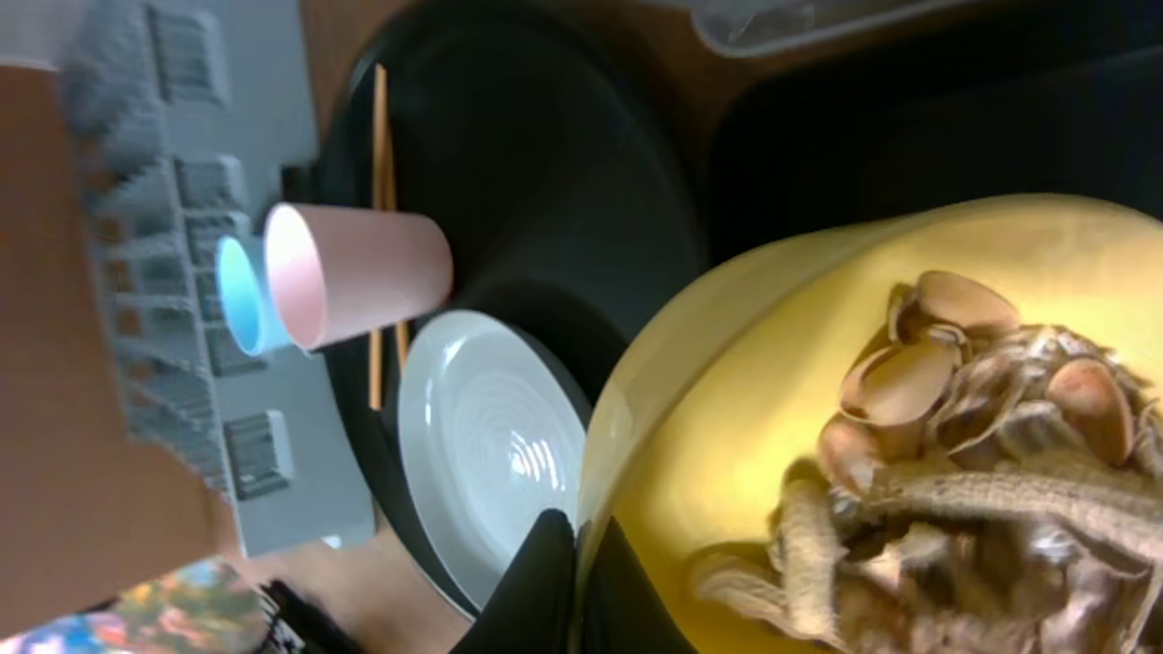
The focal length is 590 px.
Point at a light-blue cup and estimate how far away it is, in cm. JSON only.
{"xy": [240, 264], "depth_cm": 38.6}
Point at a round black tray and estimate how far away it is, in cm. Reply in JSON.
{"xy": [538, 166], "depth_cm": 28.4}
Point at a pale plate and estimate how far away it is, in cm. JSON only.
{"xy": [495, 411], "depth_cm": 33.8}
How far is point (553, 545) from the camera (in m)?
0.079
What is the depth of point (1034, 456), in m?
0.119
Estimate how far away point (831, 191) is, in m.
0.192
